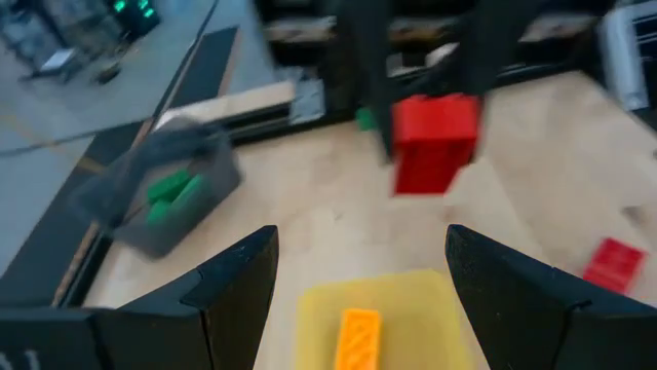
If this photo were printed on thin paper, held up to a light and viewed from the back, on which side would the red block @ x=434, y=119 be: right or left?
Left

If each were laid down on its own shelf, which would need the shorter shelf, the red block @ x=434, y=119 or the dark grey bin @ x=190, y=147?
The red block

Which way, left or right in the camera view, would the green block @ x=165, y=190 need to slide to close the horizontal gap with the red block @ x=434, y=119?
Right

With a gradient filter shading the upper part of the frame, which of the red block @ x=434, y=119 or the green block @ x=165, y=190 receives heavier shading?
The red block

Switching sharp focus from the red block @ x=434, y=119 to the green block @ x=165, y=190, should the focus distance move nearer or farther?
Farther

